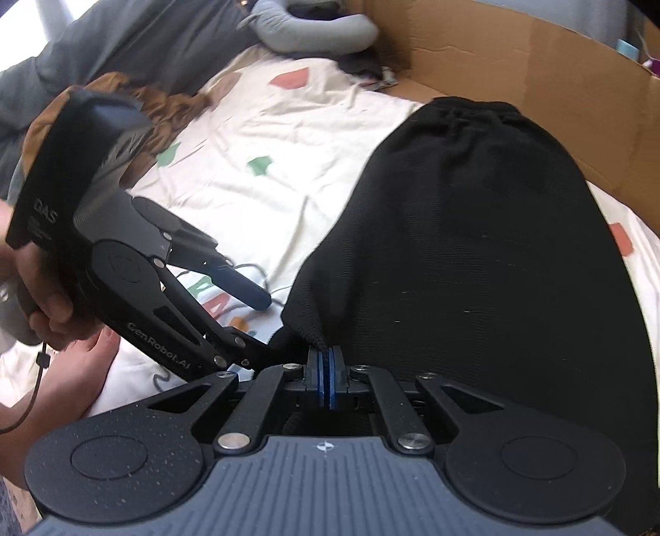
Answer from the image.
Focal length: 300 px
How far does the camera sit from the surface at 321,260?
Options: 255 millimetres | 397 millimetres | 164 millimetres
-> 255 millimetres
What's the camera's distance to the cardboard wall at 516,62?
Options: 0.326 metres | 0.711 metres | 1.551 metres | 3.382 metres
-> 0.326 metres
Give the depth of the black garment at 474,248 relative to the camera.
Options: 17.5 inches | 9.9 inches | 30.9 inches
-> 9.9 inches
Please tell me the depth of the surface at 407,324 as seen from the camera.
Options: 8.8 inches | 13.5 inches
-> 8.8 inches
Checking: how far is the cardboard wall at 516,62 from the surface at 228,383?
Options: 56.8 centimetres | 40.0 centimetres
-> 56.8 centimetres
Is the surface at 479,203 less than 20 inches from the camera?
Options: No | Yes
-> Yes
